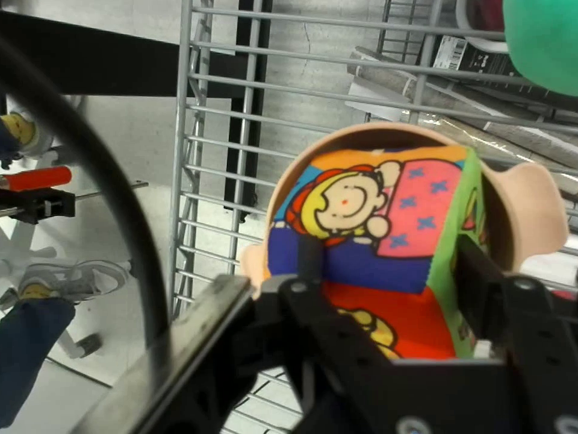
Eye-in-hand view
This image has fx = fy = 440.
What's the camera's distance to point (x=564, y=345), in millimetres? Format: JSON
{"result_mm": 88}
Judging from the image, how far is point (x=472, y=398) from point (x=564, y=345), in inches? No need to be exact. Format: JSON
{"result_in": 1}
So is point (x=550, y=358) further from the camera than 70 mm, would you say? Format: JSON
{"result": true}
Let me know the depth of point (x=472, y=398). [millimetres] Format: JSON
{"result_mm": 81}
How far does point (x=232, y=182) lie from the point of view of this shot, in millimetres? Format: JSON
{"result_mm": 1050}
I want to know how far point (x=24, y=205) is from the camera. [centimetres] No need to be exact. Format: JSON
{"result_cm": 40}
